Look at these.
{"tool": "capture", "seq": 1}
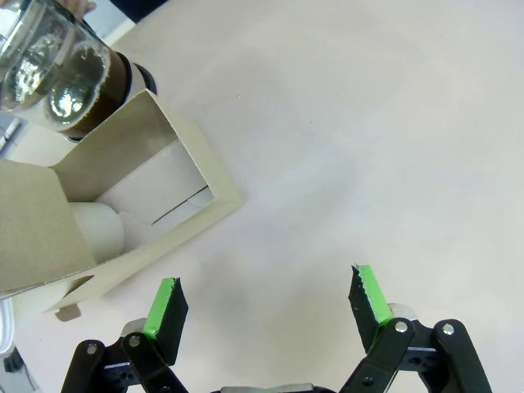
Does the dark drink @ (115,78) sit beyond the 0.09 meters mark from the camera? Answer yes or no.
Yes
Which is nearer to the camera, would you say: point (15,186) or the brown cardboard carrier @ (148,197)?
point (15,186)
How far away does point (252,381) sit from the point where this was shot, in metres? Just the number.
0.232
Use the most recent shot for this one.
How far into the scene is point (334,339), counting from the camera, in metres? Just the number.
0.226
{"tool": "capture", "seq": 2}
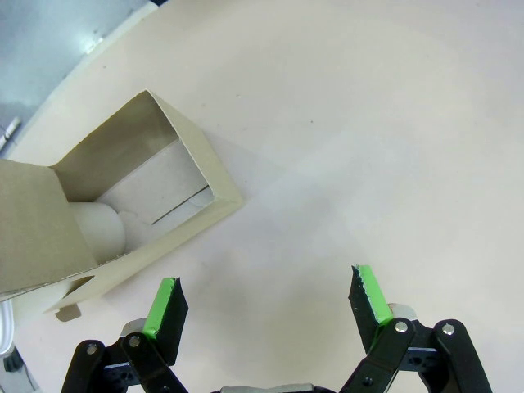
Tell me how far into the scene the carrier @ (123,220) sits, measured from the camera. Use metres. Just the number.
0.262
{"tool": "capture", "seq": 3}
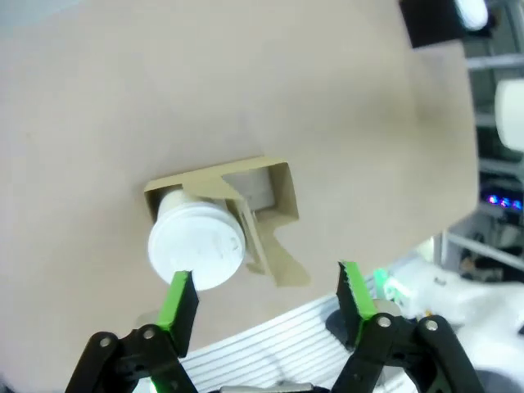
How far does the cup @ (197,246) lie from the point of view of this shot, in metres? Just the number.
0.258
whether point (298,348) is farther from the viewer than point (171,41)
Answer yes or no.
Yes
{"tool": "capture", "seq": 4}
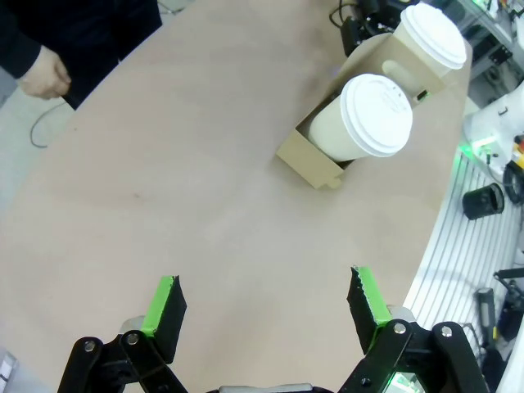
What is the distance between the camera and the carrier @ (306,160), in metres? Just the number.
0.393
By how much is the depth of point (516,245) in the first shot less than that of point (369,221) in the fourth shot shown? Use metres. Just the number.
0.241
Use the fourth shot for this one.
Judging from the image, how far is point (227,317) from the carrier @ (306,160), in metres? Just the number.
0.235
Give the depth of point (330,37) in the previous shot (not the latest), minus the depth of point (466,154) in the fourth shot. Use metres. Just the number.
-0.307
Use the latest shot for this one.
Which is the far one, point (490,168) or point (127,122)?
point (490,168)
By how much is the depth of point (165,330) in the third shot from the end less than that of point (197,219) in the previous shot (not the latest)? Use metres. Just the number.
0.150
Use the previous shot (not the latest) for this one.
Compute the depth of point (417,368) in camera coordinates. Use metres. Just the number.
0.085
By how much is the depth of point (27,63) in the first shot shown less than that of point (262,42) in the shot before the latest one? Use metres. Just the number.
0.279
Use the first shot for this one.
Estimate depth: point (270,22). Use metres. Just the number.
0.257
